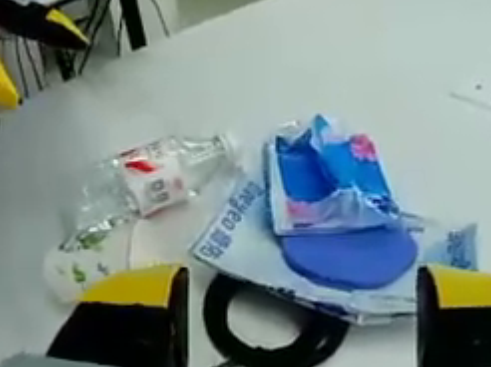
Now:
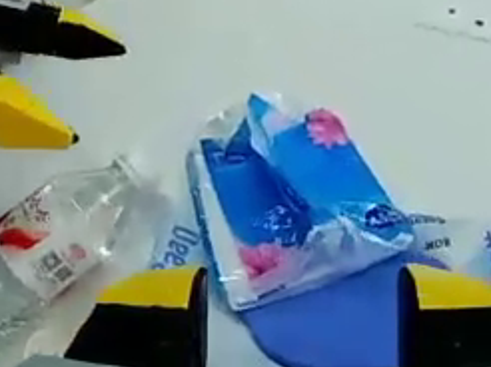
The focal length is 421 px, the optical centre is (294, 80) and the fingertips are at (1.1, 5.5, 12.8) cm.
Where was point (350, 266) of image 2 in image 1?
[354, 224]
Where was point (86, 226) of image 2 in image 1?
[188, 170]
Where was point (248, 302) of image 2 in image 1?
[286, 230]
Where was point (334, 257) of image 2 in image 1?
[345, 216]
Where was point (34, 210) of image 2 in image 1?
[155, 151]
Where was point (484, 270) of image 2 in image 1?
[440, 252]
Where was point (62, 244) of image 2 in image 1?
[170, 176]
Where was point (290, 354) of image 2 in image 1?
[305, 264]
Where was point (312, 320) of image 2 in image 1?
[323, 249]
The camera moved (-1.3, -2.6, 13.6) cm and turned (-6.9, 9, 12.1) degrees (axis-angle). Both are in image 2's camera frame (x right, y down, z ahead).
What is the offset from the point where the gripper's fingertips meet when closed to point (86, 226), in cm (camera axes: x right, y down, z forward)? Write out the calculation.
Match in image 1: (188, 170)
Lens distortion: too large to triangulate
Depth ≈ 21.9 cm
Right of the camera ≈ -12.4 cm
Down from the camera ≈ 8.7 cm
From the fingertips = (right, down, depth) − fingertips = (-12.4, 8.7, 21.9) − (1.1, 5.5, 12.8) = (-13.5, 3.2, 9.1) cm
Would closing now pinch that exact spot? no
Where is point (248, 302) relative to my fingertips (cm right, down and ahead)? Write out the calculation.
Match in image 1: (286, 230)
Lens distortion: too large to triangulate
Depth ≈ 18.2 cm
Right of the camera ≈ -2.2 cm
Down from the camera ≈ 10.7 cm
From the fingertips = (right, down, depth) − fingertips = (-2.2, 10.7, 18.2) − (1.1, 5.5, 12.8) = (-3.3, 5.2, 5.4) cm
Would closing now pinch that exact spot? no
